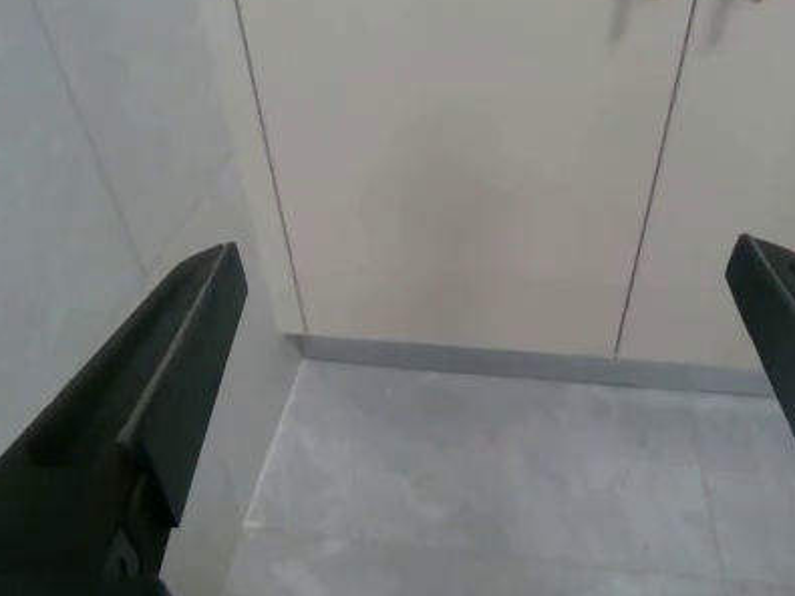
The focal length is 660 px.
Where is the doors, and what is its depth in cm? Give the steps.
Pixel: (463, 123)
Edge pixels: (266, 138), (659, 138)
Size in the image = 659 - 266 = 393 px
Physical size ≈ 38.8 cm
Depth = focal length * physical size / size in the image = 660 * 38.8 / 393 = 65.2 cm
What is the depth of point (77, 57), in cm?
43.8
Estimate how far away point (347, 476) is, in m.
0.823
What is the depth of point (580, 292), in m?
0.774
